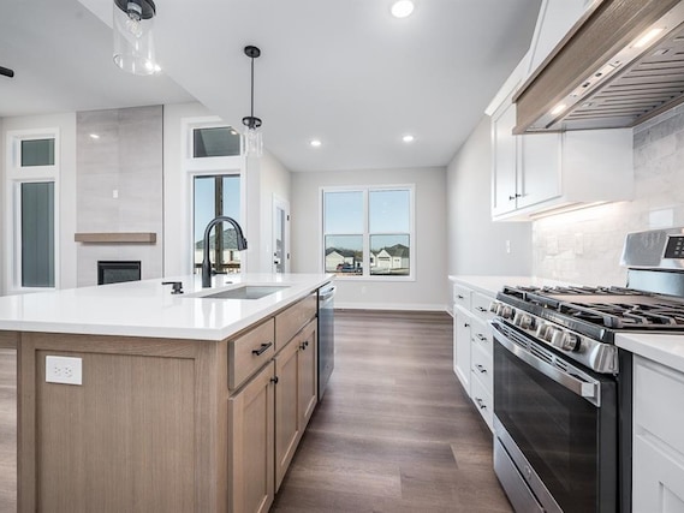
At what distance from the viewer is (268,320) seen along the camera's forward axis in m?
1.30

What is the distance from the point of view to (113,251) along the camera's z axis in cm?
502

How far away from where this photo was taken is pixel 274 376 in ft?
4.45

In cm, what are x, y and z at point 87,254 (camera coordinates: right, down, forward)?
(-392, -4, 508)

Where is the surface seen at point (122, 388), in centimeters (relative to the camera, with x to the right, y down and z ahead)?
(-64, 38, 96)

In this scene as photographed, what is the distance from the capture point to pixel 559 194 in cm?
175

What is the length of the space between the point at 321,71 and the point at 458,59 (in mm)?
1158

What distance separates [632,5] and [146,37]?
1965 millimetres

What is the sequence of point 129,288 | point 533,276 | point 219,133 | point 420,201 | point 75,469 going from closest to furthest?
1. point 75,469
2. point 129,288
3. point 533,276
4. point 219,133
5. point 420,201

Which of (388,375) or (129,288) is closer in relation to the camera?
(129,288)

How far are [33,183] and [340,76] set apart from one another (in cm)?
558

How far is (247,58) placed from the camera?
279 centimetres

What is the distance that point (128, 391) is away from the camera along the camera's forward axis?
962 millimetres

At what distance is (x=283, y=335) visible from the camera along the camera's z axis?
1.49 m

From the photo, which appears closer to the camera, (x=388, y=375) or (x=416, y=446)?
(x=416, y=446)

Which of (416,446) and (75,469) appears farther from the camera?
(416,446)

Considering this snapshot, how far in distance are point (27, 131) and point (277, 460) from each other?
677cm

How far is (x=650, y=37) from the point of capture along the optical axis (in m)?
1.00

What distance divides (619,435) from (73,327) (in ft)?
4.90

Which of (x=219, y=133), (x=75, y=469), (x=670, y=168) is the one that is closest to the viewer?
(x=75, y=469)

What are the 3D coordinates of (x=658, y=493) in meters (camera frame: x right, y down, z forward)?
(0.71, 0.53, 0.78)

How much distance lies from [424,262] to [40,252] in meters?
6.61

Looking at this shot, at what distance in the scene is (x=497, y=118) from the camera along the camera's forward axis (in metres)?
2.56
